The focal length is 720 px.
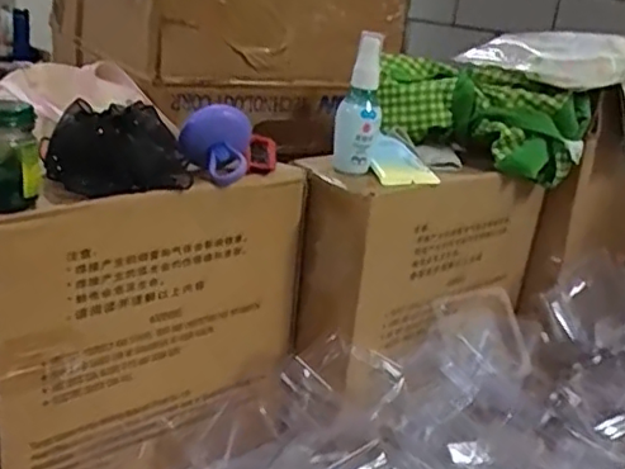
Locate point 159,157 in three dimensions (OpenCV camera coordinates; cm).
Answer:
(-12.1, -6.0, 56.7)

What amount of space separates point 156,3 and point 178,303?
0.34 metres

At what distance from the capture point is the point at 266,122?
0.86 meters

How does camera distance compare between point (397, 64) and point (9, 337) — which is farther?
point (397, 64)

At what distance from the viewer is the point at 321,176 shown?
651mm

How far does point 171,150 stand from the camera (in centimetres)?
57.5

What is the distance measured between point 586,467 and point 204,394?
34.3 centimetres

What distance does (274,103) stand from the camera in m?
0.84

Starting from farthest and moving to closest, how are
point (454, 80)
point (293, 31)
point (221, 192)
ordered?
point (293, 31) > point (454, 80) > point (221, 192)

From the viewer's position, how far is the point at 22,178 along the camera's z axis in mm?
470

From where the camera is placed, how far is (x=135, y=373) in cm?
58.0

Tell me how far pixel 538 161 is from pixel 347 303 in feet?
0.79

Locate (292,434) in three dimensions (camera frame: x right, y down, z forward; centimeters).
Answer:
(-1.7, 17.0, 60.9)

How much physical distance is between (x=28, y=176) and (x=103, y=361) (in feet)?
0.51

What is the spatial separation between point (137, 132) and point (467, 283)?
1.245 ft

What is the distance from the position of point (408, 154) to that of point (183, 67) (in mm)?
268

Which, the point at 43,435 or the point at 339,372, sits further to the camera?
the point at 339,372

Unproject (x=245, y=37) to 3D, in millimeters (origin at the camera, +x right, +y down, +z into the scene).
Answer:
(-74, -217, 800)

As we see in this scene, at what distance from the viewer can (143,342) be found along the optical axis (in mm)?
576

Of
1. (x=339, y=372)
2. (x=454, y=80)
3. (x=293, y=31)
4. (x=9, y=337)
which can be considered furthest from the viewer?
(x=293, y=31)

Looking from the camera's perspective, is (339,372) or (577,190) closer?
(339,372)

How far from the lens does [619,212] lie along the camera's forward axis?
2.660 ft

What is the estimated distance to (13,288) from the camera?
1.601 feet
